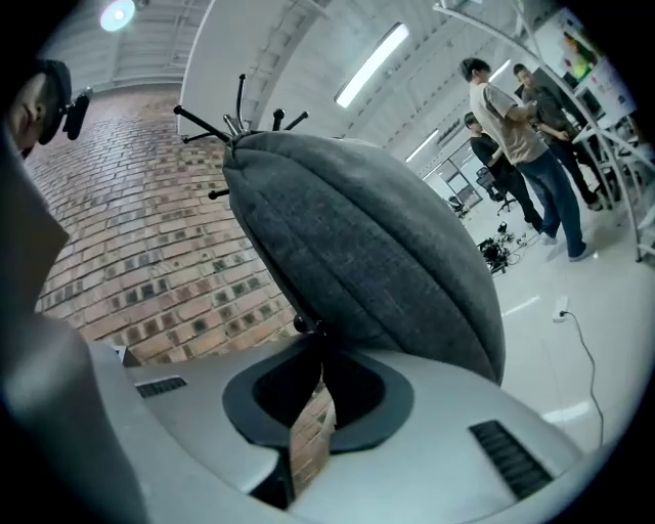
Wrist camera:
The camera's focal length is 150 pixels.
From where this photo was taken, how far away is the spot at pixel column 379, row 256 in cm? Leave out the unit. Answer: 9.4
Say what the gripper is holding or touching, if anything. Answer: It's unclear whether the gripper is touching anything, though a large grey padded object sits right in front of it.
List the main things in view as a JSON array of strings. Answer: ["grey padded object", "black prongs with rounded tips", "brick surface", "people standing", "person's face at the left edge", "ceiling lights", "white floor", "black cable", "metal frame"]
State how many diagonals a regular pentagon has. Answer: A regular pentagon has five diagonals.
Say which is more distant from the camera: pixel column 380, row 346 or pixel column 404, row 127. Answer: pixel column 404, row 127
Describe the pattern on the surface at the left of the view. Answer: It has a brick pattern in tan and reddish-brown, with some darker bricks scattered through it.
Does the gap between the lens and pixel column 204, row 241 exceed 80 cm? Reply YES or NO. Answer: NO
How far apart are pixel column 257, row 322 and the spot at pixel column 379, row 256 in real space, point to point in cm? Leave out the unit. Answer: 54.2
